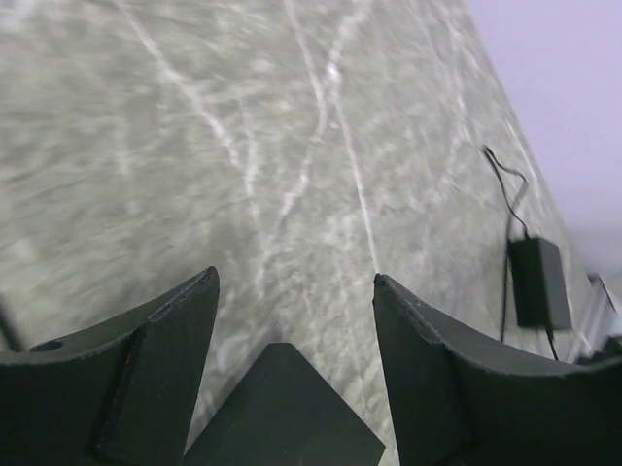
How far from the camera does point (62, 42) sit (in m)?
0.20

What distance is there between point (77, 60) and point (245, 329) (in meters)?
0.18

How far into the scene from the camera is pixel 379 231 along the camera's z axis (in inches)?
12.78

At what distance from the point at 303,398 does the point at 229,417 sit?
0.04 metres

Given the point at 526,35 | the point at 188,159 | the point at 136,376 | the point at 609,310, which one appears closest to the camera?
the point at 136,376

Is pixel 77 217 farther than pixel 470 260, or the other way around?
pixel 470 260

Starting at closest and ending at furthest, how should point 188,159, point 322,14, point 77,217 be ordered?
point 77,217 < point 188,159 < point 322,14

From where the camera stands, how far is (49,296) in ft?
0.57

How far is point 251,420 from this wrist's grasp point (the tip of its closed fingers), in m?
0.09

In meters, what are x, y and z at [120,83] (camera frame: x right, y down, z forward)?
(-0.110, -0.088, 0.219)

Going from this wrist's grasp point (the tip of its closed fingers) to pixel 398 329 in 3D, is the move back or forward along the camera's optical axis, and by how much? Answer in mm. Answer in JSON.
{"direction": "back", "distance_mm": 42}

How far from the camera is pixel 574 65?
52.5cm

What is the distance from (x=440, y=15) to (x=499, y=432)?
22.57 inches

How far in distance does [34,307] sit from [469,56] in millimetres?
577

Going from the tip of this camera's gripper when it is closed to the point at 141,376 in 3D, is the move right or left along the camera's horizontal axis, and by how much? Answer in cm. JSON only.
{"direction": "left", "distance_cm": 3.2}

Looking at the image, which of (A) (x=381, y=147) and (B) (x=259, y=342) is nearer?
(B) (x=259, y=342)

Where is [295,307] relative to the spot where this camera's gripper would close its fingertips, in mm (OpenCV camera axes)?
(-3, 30, 106)

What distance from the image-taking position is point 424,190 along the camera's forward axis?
38.0 centimetres

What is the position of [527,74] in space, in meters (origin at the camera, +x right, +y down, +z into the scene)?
(0.327, -0.242, 0.565)

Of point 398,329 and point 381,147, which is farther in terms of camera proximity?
point 381,147

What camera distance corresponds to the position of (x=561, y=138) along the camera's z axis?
1.871ft

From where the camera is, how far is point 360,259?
303mm

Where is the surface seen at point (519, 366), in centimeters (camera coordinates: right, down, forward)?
(3.5, 2.2, 6.2)

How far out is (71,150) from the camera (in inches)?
7.67

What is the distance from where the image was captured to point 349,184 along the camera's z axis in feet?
1.04

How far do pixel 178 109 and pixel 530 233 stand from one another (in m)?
0.47

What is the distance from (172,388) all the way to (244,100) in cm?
21.8
